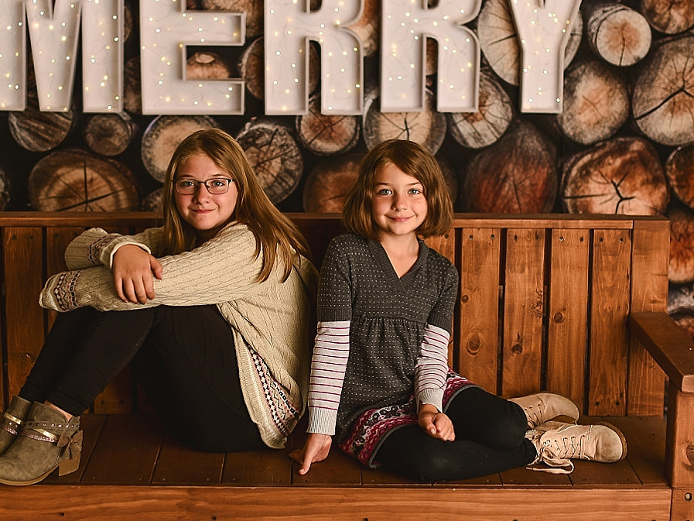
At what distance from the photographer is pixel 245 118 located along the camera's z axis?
105 inches

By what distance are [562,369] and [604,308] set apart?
19cm

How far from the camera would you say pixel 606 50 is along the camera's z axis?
270 cm

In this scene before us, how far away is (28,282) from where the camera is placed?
7.62 ft

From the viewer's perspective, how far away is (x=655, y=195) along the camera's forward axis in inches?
110

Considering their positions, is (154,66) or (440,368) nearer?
(440,368)

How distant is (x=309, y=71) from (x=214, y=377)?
1.03 meters

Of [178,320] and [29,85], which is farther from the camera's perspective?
[29,85]

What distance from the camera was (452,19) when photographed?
8.61 feet

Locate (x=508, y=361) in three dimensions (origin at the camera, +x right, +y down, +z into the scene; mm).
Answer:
(422, 263, 2428)

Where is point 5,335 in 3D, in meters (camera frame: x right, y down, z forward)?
(-0.89, 0.20, 2.34)

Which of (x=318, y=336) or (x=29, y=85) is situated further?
(x=29, y=85)

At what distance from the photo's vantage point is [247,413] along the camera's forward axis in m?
2.09

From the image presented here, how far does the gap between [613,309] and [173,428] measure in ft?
3.82

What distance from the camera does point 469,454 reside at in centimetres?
199

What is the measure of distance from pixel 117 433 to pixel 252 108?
102cm

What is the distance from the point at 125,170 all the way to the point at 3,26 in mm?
537

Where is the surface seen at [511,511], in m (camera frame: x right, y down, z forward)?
(0.35, 0.53, 1.99)

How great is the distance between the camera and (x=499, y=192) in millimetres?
2755

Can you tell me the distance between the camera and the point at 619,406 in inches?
96.0

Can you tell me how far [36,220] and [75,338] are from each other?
456mm
